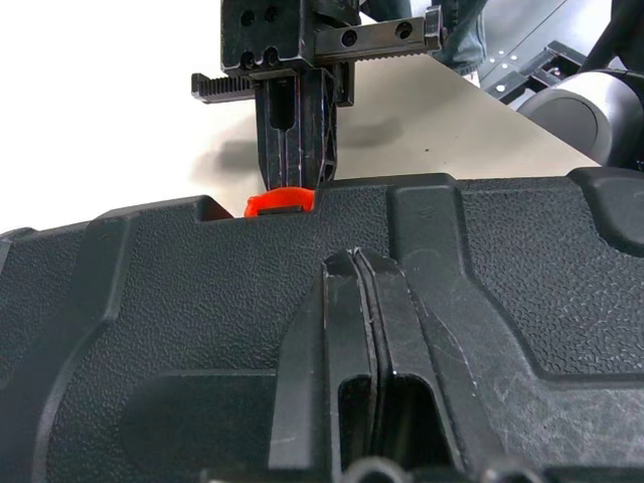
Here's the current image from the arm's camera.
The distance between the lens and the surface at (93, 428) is 100 mm.
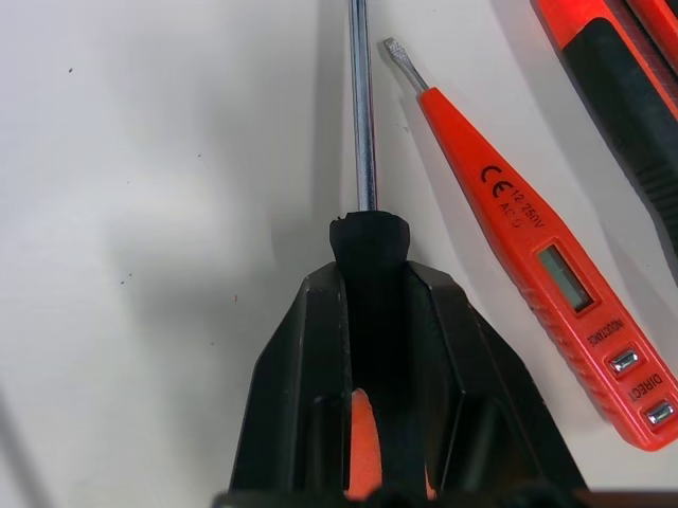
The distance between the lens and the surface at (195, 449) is 98 mm.
